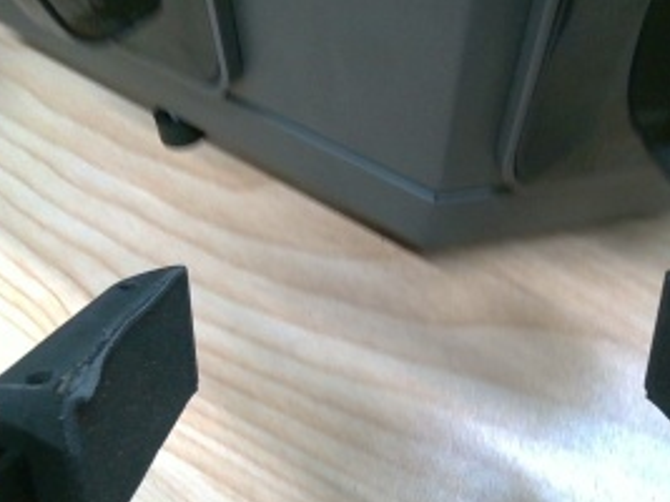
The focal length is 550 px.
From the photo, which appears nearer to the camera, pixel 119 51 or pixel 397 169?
pixel 397 169

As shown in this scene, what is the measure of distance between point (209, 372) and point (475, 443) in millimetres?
42

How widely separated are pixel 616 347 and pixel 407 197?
43mm

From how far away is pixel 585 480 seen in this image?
7.5cm

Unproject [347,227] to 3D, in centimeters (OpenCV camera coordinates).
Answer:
(0.3, -0.4, 10.3)

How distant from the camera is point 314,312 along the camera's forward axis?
93 mm

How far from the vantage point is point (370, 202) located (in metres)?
0.090

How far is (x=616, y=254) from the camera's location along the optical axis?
9.7 cm

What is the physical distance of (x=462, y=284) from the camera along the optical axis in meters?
0.095

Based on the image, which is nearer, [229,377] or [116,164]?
[229,377]

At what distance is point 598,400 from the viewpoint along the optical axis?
81 mm

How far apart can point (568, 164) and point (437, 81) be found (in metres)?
0.027

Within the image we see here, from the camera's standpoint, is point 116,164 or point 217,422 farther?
point 116,164

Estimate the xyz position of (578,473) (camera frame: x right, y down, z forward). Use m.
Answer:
(0.035, 0.032, 0.076)

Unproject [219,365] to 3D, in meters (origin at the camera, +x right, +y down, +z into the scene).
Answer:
(-0.018, 0.018, 0.088)

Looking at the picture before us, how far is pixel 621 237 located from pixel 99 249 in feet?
0.317

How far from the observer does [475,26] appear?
0.060 m

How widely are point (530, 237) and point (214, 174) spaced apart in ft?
0.208

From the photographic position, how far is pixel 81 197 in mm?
110

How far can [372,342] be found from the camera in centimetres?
8.9

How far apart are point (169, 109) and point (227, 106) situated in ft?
0.072
